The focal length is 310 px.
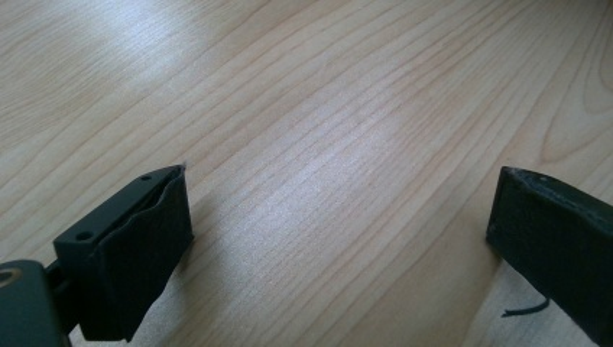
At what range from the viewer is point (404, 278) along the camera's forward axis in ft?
0.30

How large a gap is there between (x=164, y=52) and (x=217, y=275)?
0.09 meters

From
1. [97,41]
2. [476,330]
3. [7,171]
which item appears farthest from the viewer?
[97,41]

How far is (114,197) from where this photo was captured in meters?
0.07

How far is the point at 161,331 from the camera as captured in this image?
86 millimetres

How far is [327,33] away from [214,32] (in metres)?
0.05

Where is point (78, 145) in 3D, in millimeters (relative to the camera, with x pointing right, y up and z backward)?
(-80, 10, -110)

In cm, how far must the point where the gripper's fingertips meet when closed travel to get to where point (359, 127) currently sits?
2.0

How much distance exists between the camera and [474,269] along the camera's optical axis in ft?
0.30

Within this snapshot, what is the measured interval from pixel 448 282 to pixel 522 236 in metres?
0.02

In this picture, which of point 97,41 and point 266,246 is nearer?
point 266,246

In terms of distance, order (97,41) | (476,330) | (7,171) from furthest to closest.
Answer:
(97,41)
(7,171)
(476,330)

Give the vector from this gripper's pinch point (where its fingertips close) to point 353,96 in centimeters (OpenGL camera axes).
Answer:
(0.8, 3.1, -0.7)

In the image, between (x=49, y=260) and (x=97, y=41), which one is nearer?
(x=49, y=260)

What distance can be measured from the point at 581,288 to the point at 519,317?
28mm

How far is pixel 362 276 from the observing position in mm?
92

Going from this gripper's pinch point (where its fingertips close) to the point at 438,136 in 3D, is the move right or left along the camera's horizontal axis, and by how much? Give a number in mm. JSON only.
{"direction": "right", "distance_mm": 37}

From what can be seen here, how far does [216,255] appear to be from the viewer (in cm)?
9.4

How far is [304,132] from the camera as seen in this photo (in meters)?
0.11

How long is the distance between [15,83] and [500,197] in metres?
0.17

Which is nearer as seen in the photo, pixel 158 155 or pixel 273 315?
pixel 273 315

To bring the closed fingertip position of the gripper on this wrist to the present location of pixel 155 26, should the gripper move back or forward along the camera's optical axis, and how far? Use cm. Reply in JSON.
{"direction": "forward", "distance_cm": 2.2}

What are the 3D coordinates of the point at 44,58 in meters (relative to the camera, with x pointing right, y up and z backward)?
(-0.107, 0.047, -0.127)

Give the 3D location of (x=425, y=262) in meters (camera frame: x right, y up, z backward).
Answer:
(0.035, -0.026, -0.093)

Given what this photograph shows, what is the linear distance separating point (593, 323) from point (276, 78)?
113 millimetres

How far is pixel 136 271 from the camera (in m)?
0.06

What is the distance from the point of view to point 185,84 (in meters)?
0.12
